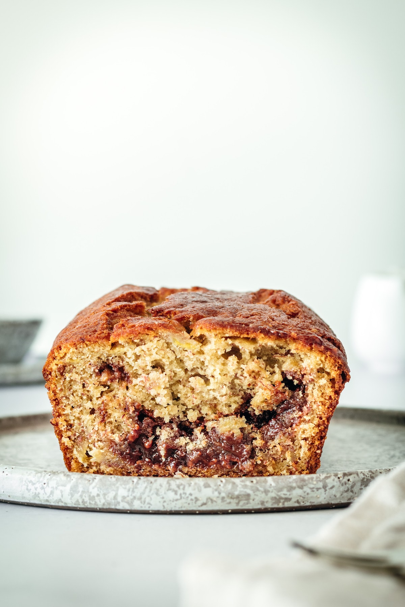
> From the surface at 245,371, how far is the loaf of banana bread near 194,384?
2.0 centimetres
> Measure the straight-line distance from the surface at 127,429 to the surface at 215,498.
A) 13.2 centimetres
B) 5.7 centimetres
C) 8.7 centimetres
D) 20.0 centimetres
B) 5.7 centimetres
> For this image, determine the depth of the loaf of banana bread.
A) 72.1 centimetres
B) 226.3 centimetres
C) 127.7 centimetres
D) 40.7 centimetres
D) 40.7 centimetres
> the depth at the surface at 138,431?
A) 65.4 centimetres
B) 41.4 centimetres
B) 41.4 centimetres
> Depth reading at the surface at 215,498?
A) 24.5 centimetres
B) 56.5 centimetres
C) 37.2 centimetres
C) 37.2 centimetres
